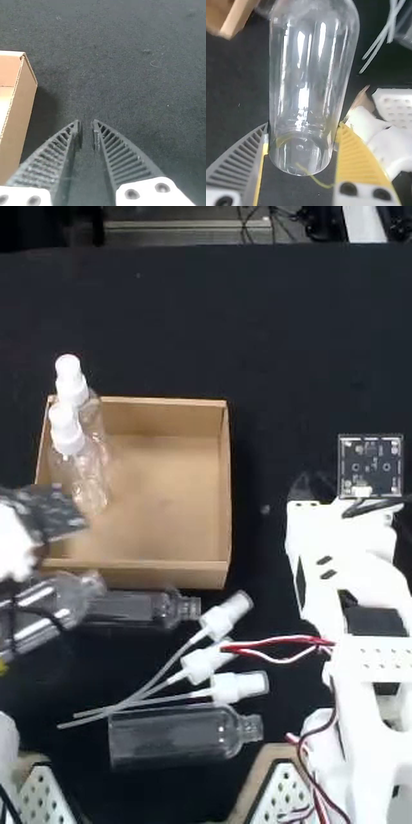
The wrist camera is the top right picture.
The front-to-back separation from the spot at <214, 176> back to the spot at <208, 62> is 9 cm.
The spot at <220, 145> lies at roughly 22 cm from the camera.
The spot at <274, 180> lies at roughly 25 cm from the camera.
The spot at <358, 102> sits 22 cm from the camera.
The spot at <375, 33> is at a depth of 19 cm.
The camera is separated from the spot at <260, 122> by 21 cm.
